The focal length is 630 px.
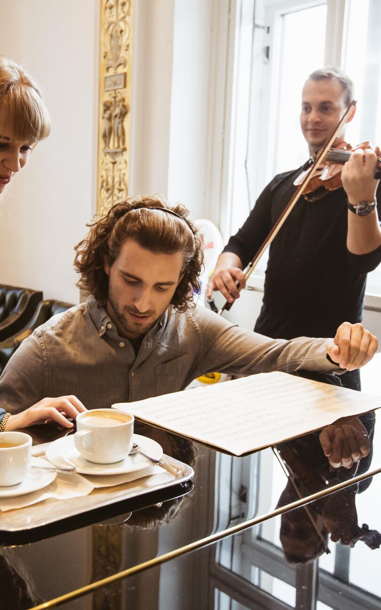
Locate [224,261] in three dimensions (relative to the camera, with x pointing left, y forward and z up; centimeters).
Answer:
(-13, 241, 16)

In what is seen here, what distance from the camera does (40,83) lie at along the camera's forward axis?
4195 mm

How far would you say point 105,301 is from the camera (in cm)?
168

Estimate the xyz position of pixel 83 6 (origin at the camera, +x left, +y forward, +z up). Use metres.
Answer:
(0.64, 3.79, 1.79)

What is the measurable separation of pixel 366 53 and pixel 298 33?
0.50 meters

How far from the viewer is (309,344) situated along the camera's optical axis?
1638 millimetres

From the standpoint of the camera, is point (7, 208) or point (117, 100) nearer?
point (117, 100)

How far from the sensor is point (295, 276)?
2361 millimetres

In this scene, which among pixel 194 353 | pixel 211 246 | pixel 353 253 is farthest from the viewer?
pixel 211 246

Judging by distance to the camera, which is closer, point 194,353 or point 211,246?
point 194,353

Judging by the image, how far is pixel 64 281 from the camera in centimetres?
411

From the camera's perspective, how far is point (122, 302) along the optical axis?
1.59m

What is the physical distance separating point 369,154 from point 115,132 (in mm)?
1980

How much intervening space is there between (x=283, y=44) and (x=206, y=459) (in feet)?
9.76

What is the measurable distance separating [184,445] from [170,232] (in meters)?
0.72

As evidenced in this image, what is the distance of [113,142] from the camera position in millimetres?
3652

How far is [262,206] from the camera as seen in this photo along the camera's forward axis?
2.55m

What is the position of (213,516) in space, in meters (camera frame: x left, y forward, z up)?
(-0.03, 0.80, -0.27)

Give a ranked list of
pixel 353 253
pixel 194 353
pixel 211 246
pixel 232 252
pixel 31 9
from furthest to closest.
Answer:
pixel 31 9
pixel 211 246
pixel 232 252
pixel 353 253
pixel 194 353

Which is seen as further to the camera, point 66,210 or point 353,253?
point 66,210

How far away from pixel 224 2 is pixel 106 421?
10.4 ft

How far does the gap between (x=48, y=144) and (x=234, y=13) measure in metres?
1.50

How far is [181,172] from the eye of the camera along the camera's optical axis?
3.57 m
